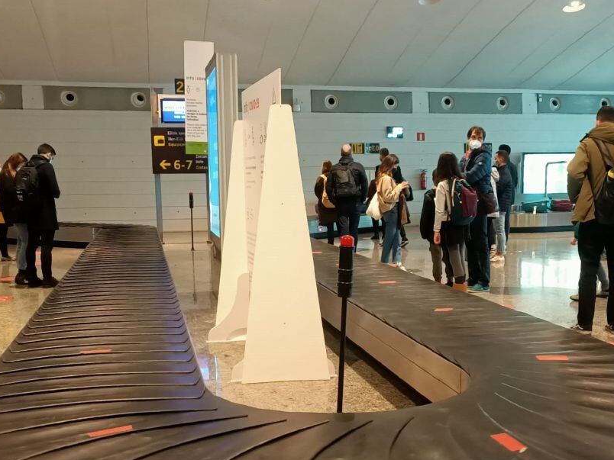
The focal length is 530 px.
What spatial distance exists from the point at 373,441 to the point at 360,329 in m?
1.91

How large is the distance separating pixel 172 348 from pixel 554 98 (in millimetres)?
15295

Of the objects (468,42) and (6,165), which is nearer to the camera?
(6,165)

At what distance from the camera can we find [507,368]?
8.11ft

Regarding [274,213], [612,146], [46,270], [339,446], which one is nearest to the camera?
[339,446]

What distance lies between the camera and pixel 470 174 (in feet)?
18.8

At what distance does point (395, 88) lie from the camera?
1438 cm

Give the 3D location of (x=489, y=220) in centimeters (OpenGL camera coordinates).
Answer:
(273, 15, -775)

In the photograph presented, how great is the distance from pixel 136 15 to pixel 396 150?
24.2ft

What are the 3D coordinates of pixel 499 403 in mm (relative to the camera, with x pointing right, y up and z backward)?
(765, -686, -2070)

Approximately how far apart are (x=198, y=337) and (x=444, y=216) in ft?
8.47

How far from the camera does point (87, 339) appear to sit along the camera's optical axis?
299cm

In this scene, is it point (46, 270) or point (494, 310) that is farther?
point (46, 270)

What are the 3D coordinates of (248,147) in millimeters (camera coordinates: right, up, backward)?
(-423, 601, -3839)

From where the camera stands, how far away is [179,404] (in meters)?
2.10

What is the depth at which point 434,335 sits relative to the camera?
3.02 meters

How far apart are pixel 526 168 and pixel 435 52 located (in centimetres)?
478

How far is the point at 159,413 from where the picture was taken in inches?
79.2

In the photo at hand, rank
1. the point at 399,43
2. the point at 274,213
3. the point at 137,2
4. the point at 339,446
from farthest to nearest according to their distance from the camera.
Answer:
the point at 399,43 > the point at 137,2 > the point at 274,213 > the point at 339,446

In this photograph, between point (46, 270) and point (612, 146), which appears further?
point (46, 270)

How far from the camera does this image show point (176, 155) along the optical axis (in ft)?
31.5

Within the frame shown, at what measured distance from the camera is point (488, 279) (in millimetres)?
5839

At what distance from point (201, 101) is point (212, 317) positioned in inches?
152
